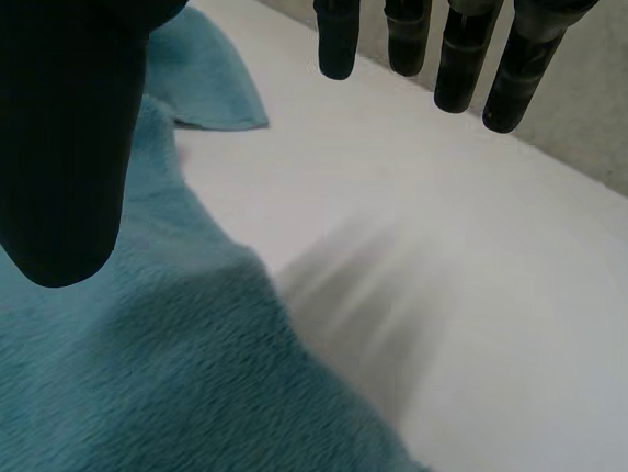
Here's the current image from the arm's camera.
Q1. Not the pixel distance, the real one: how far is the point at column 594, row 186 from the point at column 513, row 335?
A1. distance from the point at column 594, row 186 to the point at column 513, row 335 is roughly 357 millimeters

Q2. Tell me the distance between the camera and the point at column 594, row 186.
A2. Looking through the camera, the point at column 594, row 186 is about 593 millimeters away.

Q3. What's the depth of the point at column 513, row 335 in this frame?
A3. From the viewpoint of this photo, the point at column 513, row 335 is 362 millimeters away.

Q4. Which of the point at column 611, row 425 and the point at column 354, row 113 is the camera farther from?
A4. Comparing the point at column 611, row 425 with the point at column 354, row 113, the object at greater depth is the point at column 354, row 113.

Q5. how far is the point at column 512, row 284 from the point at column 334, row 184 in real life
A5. Between the point at column 334, row 184 and the point at column 512, row 284, the distance is 198 millimeters.

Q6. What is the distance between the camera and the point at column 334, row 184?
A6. The distance from the camera to the point at column 334, row 184 is 447 millimeters.

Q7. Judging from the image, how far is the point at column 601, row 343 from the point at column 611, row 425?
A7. The distance separating the point at column 601, row 343 and the point at column 611, row 425 is roughly 81 millimeters.

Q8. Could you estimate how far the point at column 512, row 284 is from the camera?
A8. The distance between the lens and the point at column 512, row 284 is 406 millimeters.

